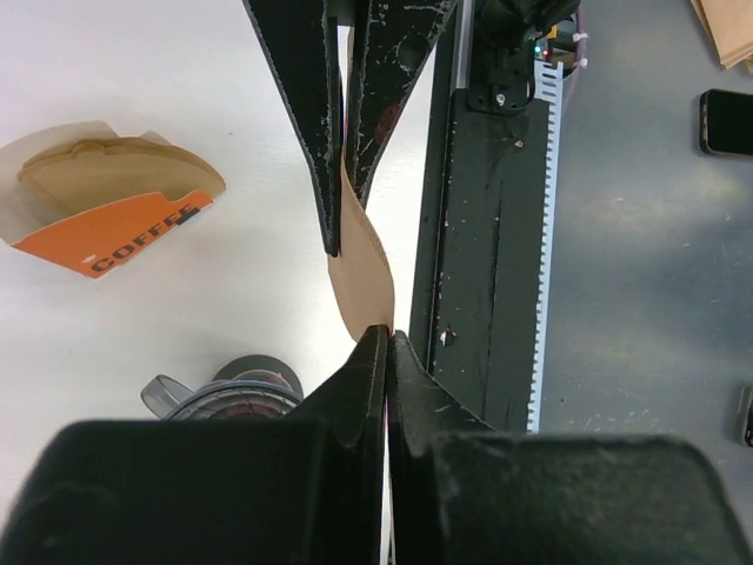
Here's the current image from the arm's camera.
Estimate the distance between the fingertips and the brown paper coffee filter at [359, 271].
2.5 centimeters
